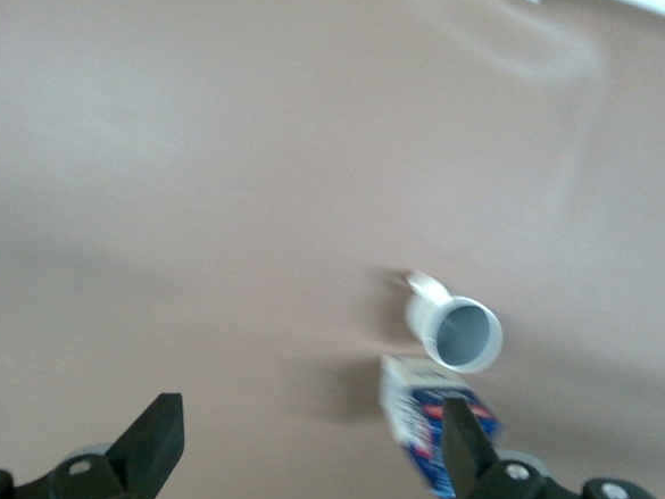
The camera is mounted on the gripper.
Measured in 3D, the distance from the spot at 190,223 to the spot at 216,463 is 31.5 cm.
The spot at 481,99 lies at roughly 56.4 cm from the camera.
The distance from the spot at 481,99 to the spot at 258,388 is 47.2 cm.
